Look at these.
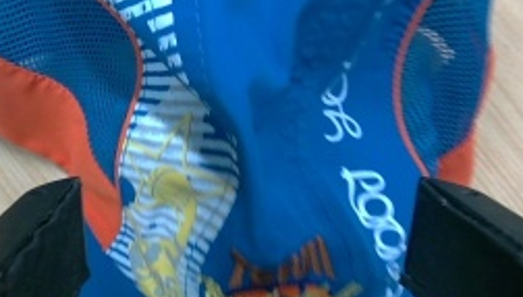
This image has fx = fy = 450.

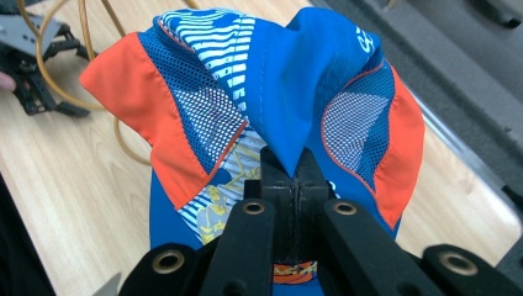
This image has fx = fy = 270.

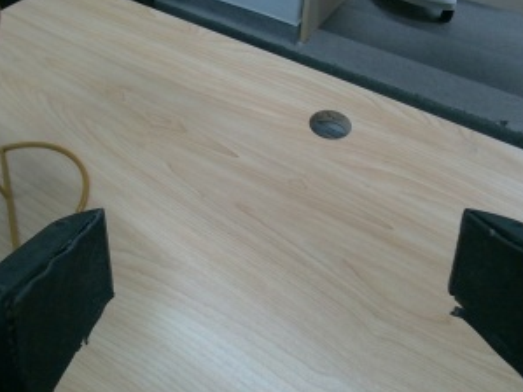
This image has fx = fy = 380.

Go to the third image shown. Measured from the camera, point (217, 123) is 17.7 in away.
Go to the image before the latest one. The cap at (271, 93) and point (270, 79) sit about 0.2 in from each other.
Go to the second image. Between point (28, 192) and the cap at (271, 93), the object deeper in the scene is point (28, 192).
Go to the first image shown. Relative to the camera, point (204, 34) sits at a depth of 4.3 in.
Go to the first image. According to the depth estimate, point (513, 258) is 2.8 in from the camera.
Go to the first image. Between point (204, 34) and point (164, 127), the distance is 1.1 in.
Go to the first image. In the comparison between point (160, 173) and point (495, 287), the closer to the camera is point (495, 287).
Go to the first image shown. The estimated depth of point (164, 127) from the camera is 4.8 in.
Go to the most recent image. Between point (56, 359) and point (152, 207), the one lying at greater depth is point (152, 207).
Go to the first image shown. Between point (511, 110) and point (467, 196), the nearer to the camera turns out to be point (467, 196).
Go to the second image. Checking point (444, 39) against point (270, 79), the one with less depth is point (270, 79).
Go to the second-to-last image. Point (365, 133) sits 5.4 in from the camera.
